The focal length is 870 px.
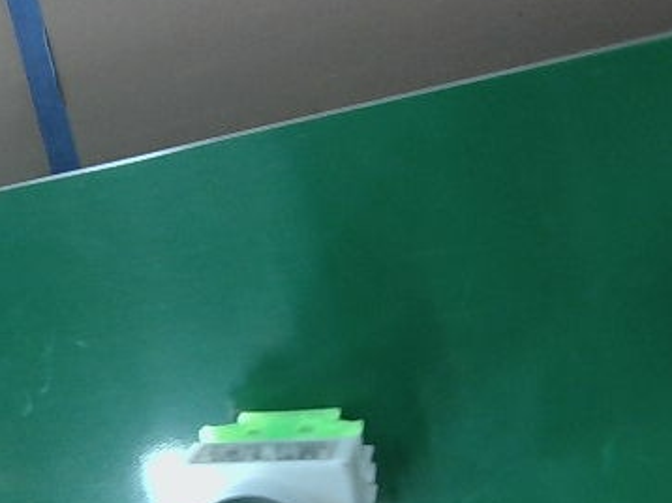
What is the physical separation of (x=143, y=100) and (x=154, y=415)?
0.350 ft

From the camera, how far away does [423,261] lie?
7.64 inches

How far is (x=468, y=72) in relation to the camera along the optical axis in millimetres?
254

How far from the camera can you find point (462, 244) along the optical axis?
7.58 inches

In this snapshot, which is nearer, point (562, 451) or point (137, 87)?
point (562, 451)

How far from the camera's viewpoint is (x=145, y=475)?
209mm

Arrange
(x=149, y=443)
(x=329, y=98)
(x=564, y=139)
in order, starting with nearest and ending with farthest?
(x=564, y=139)
(x=149, y=443)
(x=329, y=98)

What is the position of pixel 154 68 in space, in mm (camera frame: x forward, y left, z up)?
(266, 55, 56)

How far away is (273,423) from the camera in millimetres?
198

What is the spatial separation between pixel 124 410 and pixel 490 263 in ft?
0.308

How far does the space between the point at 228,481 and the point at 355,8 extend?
145 mm

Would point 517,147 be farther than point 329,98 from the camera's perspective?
No

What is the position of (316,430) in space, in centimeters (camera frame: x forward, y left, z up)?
(19.2, 0.4, -4.0)

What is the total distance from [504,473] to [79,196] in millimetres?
117

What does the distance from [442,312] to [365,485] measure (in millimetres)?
42

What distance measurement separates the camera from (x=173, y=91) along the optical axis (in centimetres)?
26.6

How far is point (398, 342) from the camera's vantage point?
197 millimetres

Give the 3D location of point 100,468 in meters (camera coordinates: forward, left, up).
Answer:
(0.210, 0.059, -0.054)

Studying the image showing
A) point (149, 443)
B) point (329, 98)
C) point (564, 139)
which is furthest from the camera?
point (329, 98)

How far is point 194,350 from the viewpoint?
0.203 meters

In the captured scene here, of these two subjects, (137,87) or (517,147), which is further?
(137,87)

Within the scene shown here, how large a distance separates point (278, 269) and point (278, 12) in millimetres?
95

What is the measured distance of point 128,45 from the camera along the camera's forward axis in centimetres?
26.6
